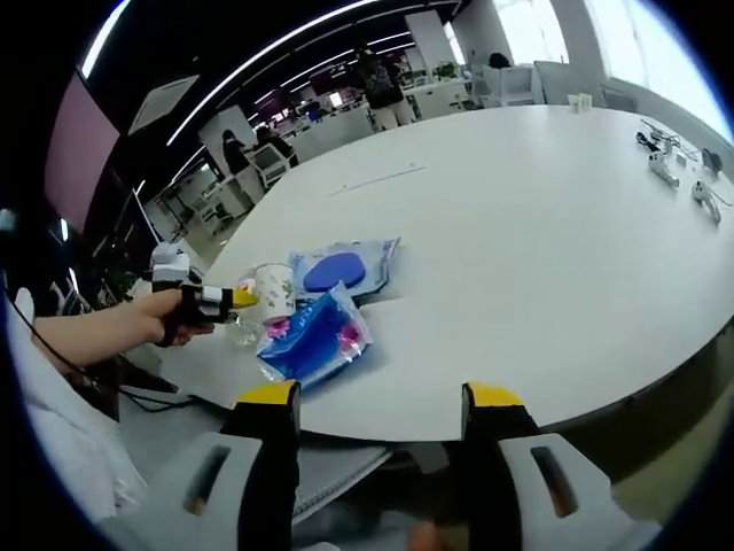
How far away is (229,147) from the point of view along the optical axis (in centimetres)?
258.0

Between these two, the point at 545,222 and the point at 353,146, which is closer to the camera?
the point at 545,222

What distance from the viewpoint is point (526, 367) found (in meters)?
0.193

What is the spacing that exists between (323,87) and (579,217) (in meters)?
3.582

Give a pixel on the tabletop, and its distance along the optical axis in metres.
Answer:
(538,241), 0.283 metres

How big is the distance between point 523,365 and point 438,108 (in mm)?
3252

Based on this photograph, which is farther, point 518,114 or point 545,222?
point 518,114

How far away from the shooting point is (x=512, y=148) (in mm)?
488

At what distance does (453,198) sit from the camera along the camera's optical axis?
0.422 meters

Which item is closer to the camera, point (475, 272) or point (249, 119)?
point (475, 272)

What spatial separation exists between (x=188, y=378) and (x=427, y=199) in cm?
63.0

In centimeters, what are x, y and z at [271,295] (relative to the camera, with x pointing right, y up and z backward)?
(-15.2, -2.3, -32.1)

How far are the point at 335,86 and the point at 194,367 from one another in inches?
140.60

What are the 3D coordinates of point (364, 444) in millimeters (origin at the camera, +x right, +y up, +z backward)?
(-14, -171, -208)

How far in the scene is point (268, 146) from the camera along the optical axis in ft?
8.057

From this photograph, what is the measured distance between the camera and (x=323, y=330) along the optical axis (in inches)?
10.72

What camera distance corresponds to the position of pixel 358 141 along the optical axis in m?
1.040

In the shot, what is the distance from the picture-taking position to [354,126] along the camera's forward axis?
3.603ft
